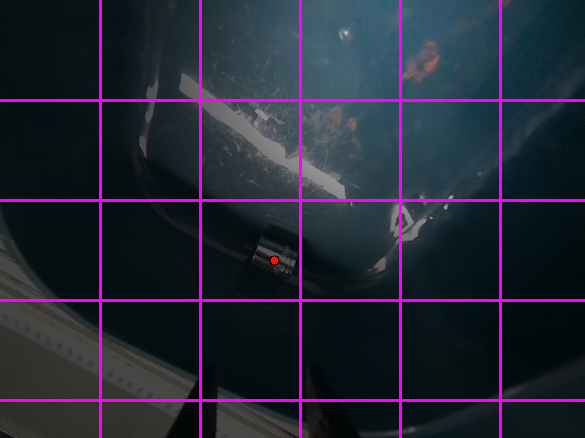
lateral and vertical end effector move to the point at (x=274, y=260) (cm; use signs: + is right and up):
1.0, 0.6
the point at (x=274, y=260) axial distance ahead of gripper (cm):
6.4
